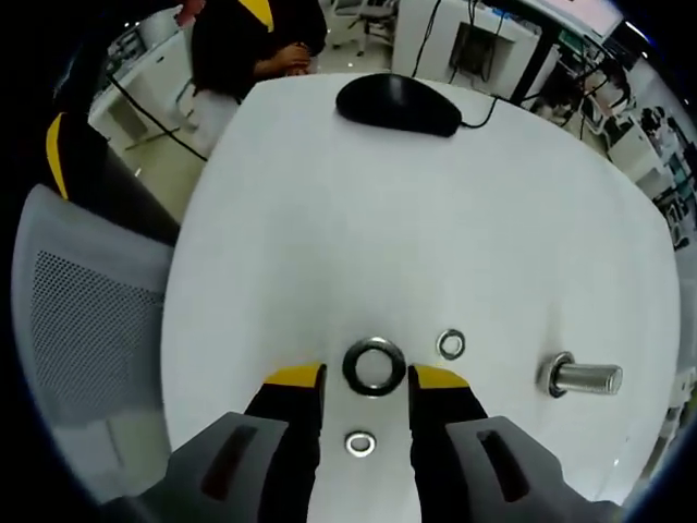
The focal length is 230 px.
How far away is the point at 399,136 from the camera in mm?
166

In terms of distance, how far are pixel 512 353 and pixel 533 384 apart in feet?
0.116

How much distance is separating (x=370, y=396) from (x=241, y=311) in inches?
3.70

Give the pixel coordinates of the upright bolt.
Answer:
(584, 378)

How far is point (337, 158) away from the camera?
160mm

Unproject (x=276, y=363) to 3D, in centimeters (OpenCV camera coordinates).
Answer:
(-4.8, 5.8, 12.4)

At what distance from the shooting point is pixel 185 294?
13.5cm

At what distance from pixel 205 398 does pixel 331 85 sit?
30.2cm

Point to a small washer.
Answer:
(452,347)

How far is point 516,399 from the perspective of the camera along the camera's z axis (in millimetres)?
112

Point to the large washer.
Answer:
[375, 367]

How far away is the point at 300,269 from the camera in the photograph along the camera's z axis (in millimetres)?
138

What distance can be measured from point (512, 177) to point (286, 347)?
0.718ft

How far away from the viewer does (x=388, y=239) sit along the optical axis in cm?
14.3

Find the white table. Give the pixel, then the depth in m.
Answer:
(436, 219), 0.146 m

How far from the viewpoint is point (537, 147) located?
6.71 inches

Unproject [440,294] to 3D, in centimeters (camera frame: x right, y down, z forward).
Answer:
(5.1, 1.7, 13.3)

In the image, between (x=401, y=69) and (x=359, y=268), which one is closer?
(x=359, y=268)

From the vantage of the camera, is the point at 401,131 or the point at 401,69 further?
the point at 401,69

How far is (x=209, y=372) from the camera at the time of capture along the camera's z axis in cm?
12.1

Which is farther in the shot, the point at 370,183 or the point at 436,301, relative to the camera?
the point at 370,183
